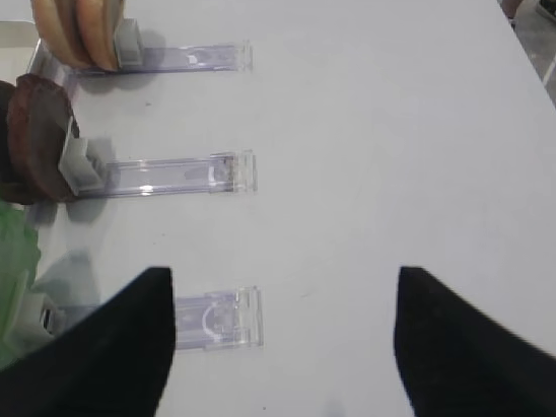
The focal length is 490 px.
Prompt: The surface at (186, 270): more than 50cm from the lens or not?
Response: No.

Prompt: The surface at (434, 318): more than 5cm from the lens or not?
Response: Yes.

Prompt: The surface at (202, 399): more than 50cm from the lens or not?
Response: No.

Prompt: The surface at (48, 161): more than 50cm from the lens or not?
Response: No.

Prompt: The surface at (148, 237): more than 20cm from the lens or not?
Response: Yes.

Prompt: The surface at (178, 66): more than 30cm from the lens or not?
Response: Yes.

